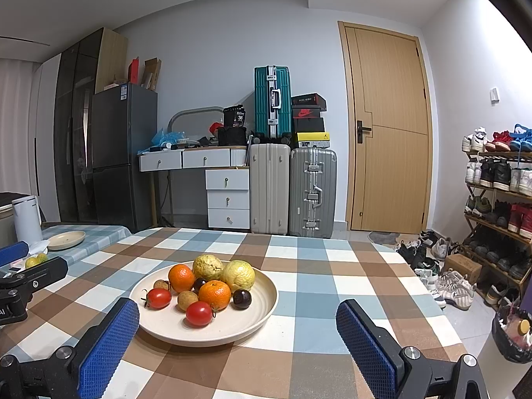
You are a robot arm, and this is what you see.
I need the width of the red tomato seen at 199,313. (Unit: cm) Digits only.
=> 3.0
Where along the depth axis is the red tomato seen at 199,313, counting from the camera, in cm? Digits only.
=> 26.4
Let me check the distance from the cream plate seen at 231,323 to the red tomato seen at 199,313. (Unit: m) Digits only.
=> 0.043
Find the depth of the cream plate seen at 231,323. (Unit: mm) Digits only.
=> 278
